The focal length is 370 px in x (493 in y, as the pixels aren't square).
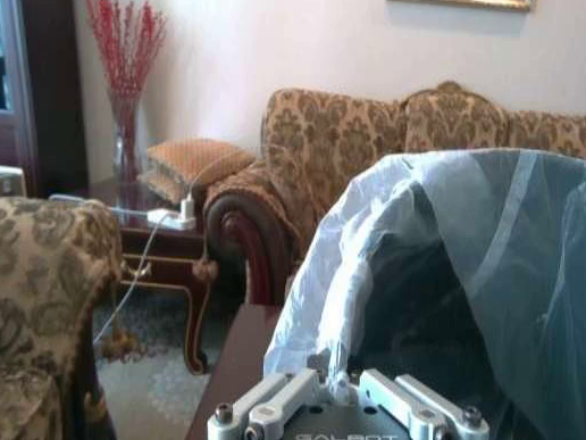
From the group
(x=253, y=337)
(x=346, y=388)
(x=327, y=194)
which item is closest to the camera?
(x=346, y=388)

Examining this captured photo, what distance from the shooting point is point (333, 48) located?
212.0cm

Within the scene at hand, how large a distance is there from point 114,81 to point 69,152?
43.9 centimetres

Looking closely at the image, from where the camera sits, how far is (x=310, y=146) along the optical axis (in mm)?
1879

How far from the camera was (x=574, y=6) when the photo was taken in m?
1.976

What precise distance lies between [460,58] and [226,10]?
1.349 meters

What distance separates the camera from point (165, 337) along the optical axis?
1728 millimetres

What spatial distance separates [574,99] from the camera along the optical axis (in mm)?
2029

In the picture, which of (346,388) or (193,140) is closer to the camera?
(346,388)

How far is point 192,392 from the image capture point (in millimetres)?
1421

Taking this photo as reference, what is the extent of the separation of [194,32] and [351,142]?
1.039m

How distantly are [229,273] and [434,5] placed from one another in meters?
1.606

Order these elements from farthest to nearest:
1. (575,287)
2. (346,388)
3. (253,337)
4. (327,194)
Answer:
(327,194) > (253,337) > (575,287) > (346,388)

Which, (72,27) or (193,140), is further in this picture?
(72,27)

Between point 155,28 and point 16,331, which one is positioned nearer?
point 16,331

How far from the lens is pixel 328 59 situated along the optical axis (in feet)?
6.989

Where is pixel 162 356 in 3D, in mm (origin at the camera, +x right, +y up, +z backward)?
(-561, -443, -1615)

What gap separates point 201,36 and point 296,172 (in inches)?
41.81

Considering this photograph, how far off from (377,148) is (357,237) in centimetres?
174.1

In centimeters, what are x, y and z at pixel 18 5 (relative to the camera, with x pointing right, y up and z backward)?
(-128.1, 75.2, -183.8)

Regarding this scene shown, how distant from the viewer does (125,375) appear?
1.500m

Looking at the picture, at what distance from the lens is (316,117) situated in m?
1.888

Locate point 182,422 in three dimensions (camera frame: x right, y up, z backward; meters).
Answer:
(-0.388, -0.533, -1.296)
